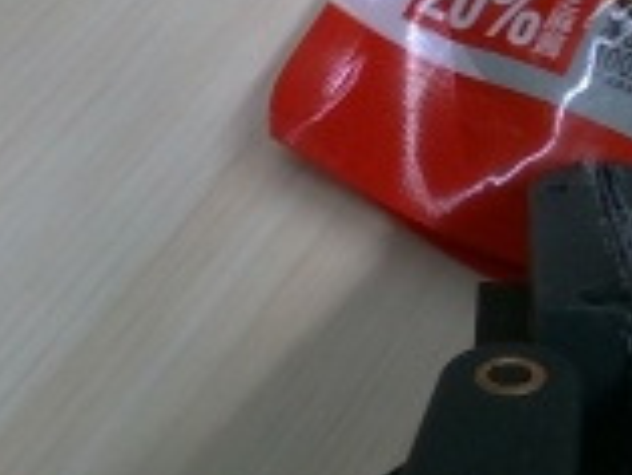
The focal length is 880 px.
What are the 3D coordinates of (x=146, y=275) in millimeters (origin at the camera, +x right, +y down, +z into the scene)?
(-20, 4, 115)

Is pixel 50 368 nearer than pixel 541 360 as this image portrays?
No

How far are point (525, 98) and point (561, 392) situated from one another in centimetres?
5.2

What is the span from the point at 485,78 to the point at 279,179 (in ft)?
0.099

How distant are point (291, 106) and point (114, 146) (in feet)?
0.074

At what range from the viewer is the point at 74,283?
115mm

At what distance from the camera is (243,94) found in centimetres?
12.1

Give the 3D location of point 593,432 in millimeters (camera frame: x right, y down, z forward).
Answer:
(24, 17, 75)

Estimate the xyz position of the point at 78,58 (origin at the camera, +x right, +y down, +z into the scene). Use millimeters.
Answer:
(-30, -23, 121)

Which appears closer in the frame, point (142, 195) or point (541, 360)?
point (541, 360)

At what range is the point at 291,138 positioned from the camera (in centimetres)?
11.7

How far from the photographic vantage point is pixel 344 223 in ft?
0.384

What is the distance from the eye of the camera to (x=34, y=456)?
11.0cm

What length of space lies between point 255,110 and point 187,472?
46 millimetres

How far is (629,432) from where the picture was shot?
0.074 metres

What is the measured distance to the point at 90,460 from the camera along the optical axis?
0.362 feet

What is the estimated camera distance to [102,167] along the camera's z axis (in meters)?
0.118

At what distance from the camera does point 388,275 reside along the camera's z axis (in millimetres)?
115

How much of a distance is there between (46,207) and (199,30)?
0.098ft

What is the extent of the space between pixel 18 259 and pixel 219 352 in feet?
0.086
